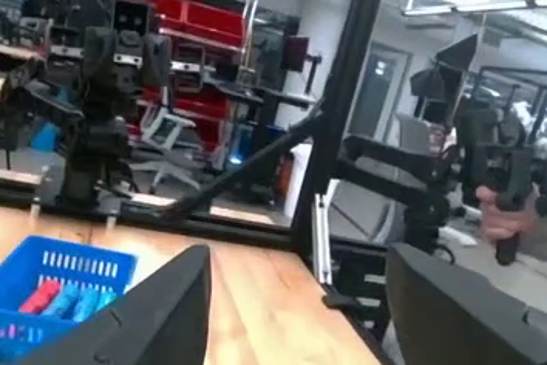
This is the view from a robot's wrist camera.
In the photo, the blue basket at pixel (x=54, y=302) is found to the left of the gripper.
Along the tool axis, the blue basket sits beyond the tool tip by 314 millimeters.
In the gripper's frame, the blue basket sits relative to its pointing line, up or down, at 214 millimeters down.
